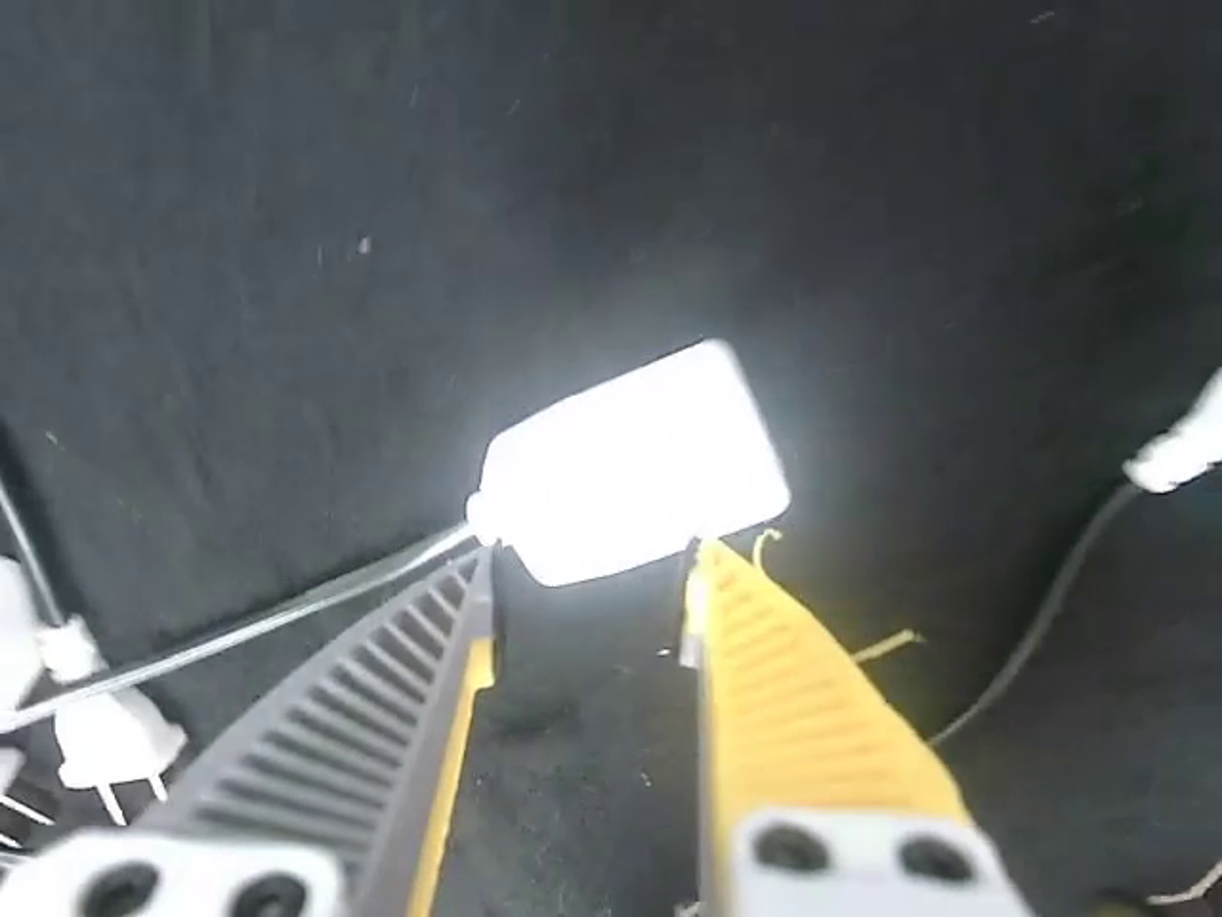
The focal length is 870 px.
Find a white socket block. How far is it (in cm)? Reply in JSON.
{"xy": [632, 465], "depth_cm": 14.6}
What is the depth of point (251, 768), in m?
0.084
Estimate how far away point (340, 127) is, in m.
0.139
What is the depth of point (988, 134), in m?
0.143
